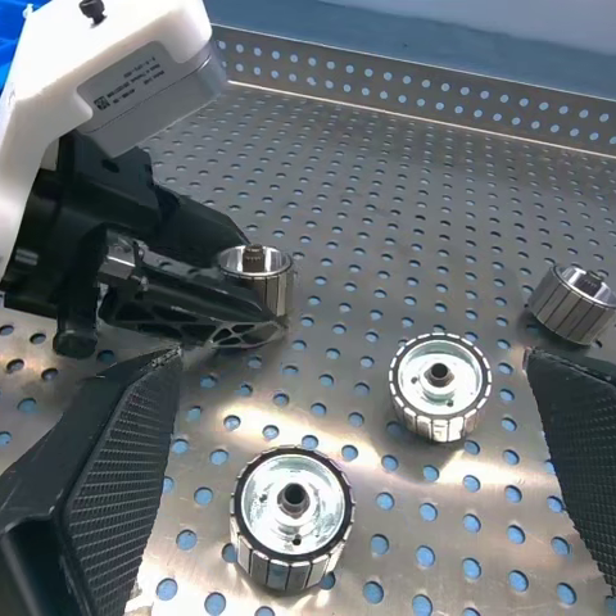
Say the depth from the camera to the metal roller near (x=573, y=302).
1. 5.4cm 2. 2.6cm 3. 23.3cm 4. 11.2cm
3
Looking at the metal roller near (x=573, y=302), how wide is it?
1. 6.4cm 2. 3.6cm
2
